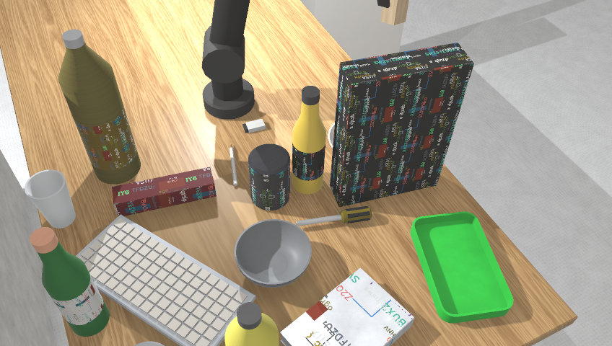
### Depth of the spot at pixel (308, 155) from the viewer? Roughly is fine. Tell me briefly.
Approximately 99 cm.

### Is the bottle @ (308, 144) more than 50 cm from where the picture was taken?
Yes

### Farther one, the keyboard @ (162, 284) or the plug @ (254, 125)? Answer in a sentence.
The plug lies farther out.

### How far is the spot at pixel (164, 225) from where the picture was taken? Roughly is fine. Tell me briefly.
102 cm from the camera.

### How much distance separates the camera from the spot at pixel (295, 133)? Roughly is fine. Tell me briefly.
About 98 cm from the camera.

